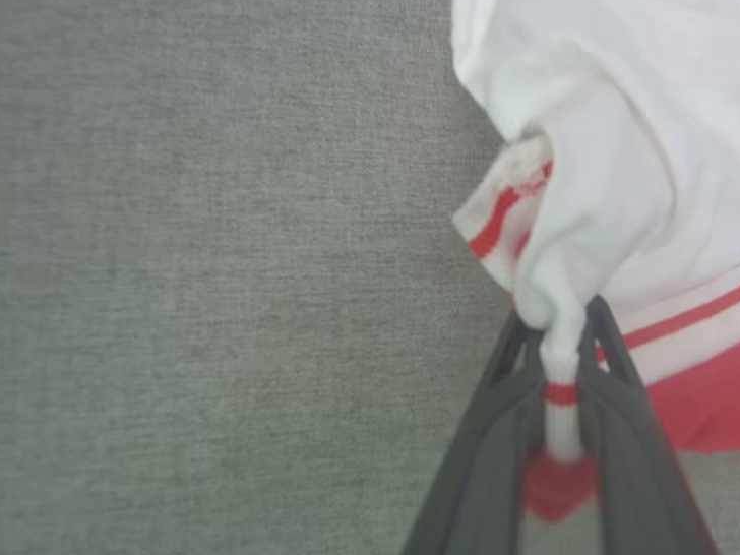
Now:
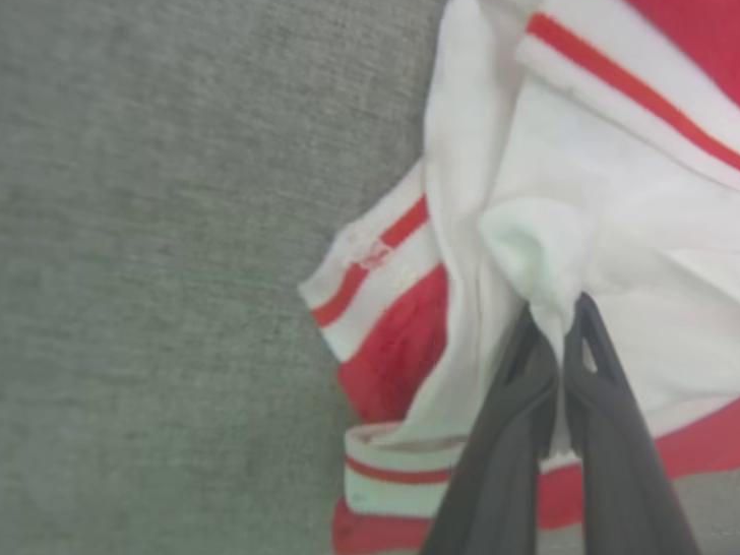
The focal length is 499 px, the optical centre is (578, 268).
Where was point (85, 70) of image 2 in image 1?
out of view
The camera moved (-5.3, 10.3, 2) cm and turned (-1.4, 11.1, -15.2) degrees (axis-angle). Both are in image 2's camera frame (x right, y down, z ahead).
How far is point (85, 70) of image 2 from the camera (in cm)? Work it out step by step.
Same point in image 1: out of view, so can't triangulate
Estimated depth ≈ 7.8 cm
